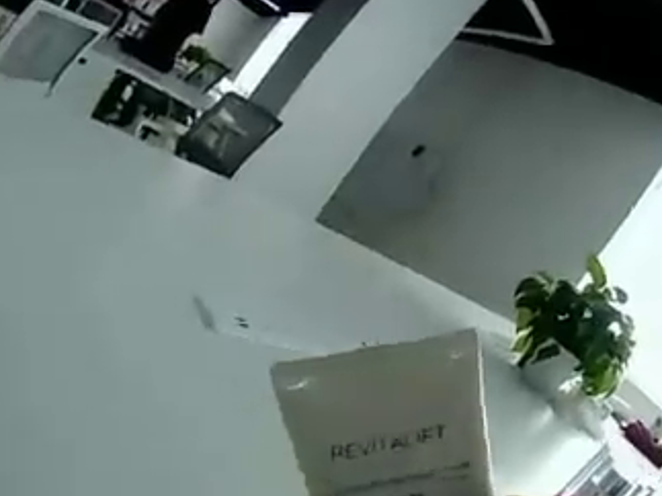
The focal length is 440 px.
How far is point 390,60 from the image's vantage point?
2.781 m

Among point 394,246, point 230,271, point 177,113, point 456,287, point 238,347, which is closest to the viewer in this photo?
point 238,347

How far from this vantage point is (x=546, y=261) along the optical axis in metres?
2.505

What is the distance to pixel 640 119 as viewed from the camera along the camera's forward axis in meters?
2.334

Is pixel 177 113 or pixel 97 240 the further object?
pixel 177 113

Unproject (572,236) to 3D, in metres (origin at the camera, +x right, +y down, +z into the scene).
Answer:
(1.510, -0.108, 2.425)

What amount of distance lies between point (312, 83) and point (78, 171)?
2374mm

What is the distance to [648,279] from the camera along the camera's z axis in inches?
79.69

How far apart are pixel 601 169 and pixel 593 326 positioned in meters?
2.059

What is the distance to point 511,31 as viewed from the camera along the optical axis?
318.6 centimetres

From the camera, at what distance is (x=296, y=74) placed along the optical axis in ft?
9.053

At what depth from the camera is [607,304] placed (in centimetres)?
90.7

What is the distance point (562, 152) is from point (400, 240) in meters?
1.409

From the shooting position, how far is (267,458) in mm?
276

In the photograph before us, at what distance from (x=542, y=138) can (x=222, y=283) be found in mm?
2978

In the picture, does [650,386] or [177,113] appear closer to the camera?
[650,386]

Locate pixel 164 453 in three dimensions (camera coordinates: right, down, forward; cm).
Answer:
(-10.7, 11.9, 22.9)

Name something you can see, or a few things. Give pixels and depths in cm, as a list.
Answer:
- potted plant (572,320): 91.3 cm
- power strip (240,322): 43.4 cm
- white REVITALIFT tube (388,468): 9.6 cm
